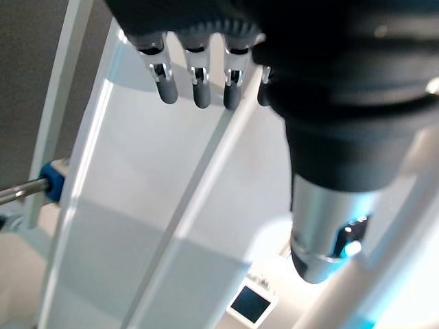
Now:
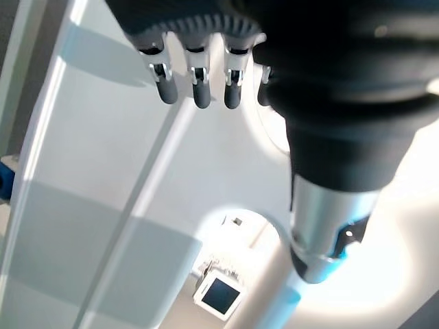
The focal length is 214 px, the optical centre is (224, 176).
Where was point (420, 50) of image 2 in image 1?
on the gripper
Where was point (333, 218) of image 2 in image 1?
on the gripper
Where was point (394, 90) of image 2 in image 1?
on the gripper
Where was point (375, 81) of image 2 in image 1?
on the gripper
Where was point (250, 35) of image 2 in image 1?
on the gripper
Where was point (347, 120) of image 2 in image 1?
on the gripper
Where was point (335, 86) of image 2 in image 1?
on the gripper
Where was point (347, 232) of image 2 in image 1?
on the gripper
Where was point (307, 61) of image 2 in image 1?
on the gripper
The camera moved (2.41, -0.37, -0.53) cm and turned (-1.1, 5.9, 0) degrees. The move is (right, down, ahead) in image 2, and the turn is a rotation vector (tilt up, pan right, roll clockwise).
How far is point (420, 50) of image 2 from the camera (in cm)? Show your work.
Match in image 1: it moves with the camera, so can't triangulate
Estimated depth ≈ 4.1 cm
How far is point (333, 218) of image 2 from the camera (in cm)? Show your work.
Match in image 1: it moves with the camera, so can't triangulate
Estimated depth ≈ 7.0 cm
